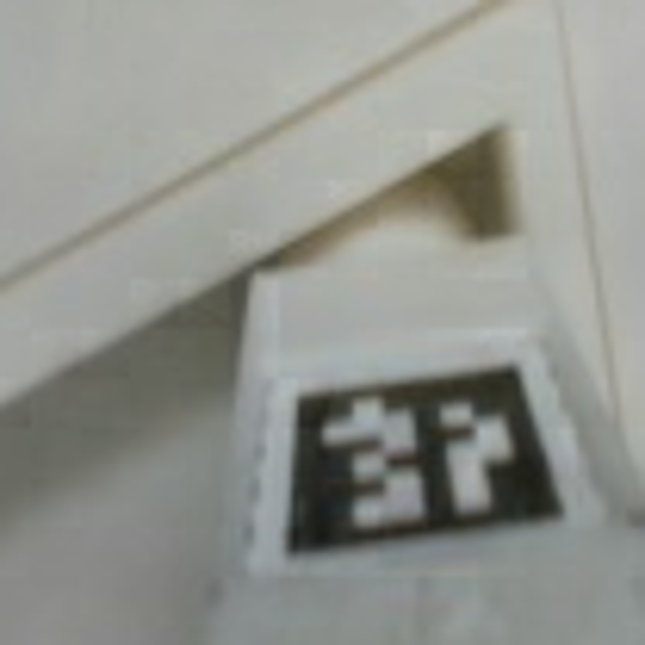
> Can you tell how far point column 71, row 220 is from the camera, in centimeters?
The range from the camera to point column 71, row 220 is 10.7 centimeters.
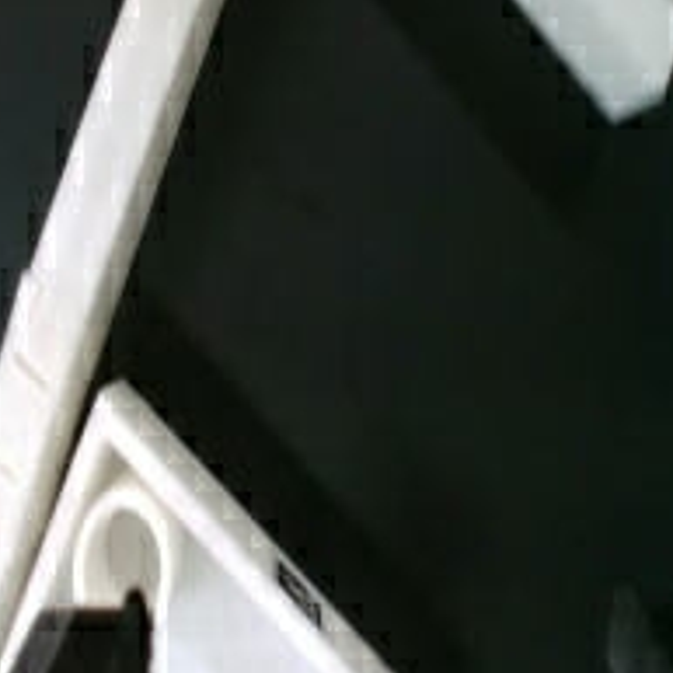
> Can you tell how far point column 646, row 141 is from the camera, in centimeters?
The range from the camera to point column 646, row 141 is 23.2 centimeters.
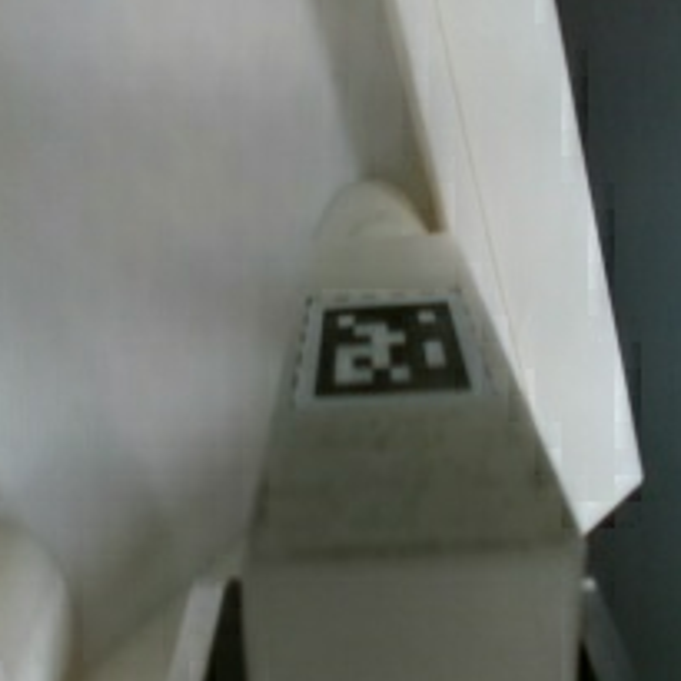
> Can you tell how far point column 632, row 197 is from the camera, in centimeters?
The range from the camera to point column 632, row 197 is 13.7 centimeters.
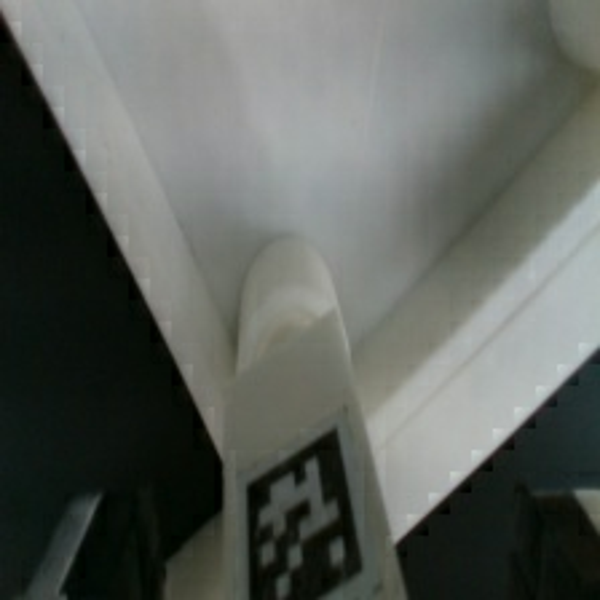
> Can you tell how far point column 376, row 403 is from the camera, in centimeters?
The range from the camera to point column 376, row 403 is 12.9 centimeters.
